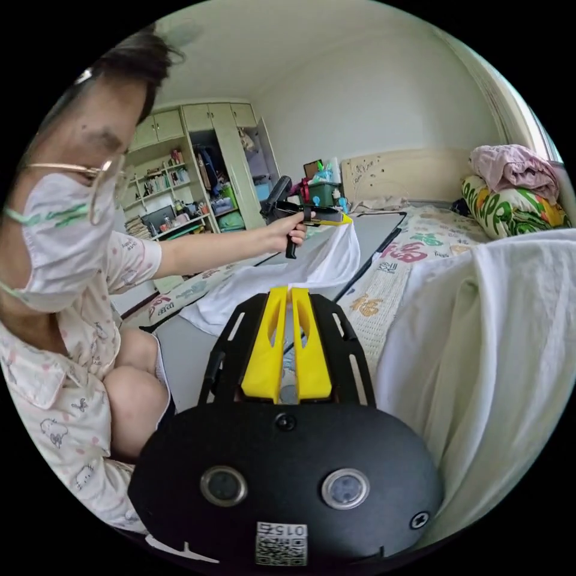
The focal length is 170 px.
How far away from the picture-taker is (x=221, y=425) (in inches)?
1.67

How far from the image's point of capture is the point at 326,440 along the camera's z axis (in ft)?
0.129

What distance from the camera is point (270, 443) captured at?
0.039m

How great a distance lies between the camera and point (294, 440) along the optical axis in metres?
0.040

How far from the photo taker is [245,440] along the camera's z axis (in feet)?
0.129

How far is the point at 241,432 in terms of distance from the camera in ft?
0.136

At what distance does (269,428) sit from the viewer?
0.141ft

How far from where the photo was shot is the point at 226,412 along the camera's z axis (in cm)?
4.6

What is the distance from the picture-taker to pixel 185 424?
0.133 ft
